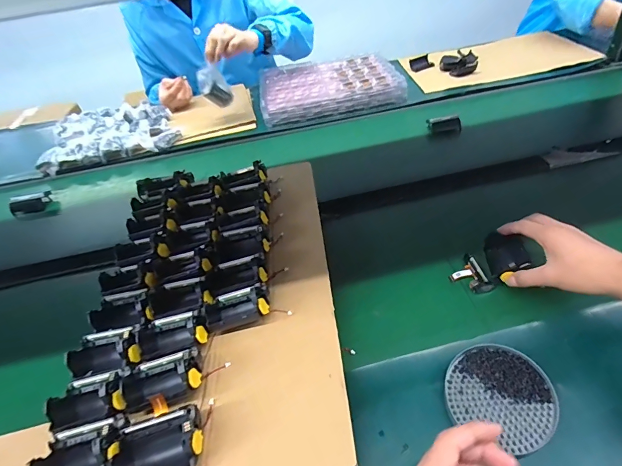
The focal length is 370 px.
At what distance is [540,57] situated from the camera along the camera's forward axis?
40.22 inches

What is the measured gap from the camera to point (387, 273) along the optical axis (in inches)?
22.47

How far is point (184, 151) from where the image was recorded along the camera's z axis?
88.8 cm

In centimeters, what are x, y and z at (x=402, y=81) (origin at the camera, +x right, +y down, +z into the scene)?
(23.3, -38.1, 90.0)

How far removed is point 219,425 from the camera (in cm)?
38.5

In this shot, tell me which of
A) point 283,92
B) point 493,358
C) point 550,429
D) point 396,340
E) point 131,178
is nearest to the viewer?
point 550,429

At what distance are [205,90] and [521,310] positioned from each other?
0.821 meters

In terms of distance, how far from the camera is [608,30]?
0.912 metres

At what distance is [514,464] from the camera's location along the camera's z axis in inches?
10.53

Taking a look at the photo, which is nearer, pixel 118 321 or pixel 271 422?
pixel 271 422

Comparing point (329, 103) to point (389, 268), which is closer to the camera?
point (389, 268)

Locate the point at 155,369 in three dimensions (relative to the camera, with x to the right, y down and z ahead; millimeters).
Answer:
(-169, 152, 427)

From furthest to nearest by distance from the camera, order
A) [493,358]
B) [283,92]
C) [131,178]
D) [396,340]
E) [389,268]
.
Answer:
[283,92] > [131,178] > [389,268] > [396,340] > [493,358]

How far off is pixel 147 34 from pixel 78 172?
0.517 metres

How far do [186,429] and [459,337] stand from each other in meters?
0.334

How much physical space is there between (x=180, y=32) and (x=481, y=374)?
1.223 meters

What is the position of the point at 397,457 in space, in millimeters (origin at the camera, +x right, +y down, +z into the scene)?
(91, 234, 373)

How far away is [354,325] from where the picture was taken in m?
0.506

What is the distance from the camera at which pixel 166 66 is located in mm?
1216

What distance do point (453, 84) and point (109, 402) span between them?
104.0cm

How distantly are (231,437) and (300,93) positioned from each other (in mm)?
810

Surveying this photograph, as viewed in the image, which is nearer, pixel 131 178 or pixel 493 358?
pixel 493 358

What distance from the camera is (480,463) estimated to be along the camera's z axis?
28.5 cm
